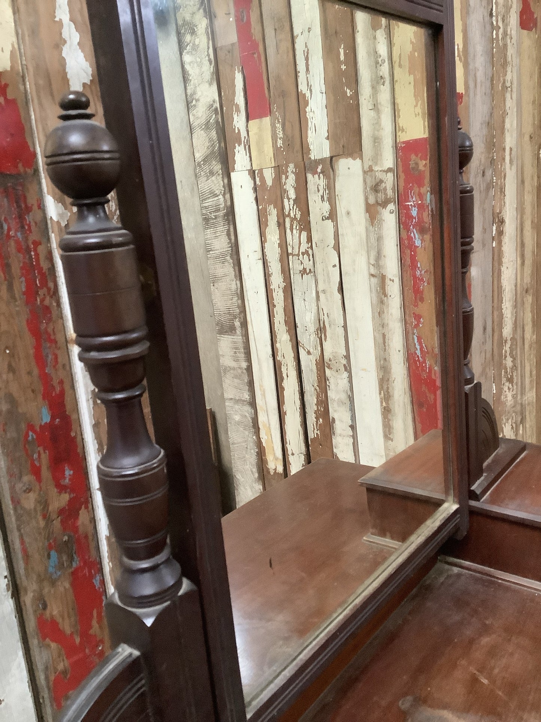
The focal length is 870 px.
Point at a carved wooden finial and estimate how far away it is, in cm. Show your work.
Position in the image: (113, 351)
Endpoints: (73, 94), (153, 603)
Size in pixels = √((153 - 73)² + (603 - 94)²) = 515 px
Real size ≈ 42.8 cm
Distance from the camera = focal length × real size / size in pixels = 870 × 42.8 / 515 = 72.3 cm
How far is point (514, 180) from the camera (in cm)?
161.8
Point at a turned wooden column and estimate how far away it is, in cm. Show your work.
Position in the image: (467, 246)
Endpoints: (458, 120), (469, 385)
Size in pixels = √((469 - 458)² + (385 - 120)²) = 265 px
Real size ≈ 33.5 cm
Distance from the camera = focal length × real size / size in pixels = 870 × 33.5 / 265 = 110.0 cm
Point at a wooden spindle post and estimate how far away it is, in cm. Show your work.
Position in the image: (478, 406)
Endpoints: (458, 120), (487, 490)
Size in pixels = √((487 - 458)² + (490 - 120)²) = 371 px
Real size ≈ 49.7 cm
Distance from the camera = focal length × real size / size in pixels = 870 × 49.7 / 371 = 116.5 cm
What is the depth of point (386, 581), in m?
1.026
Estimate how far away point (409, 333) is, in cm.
130.8
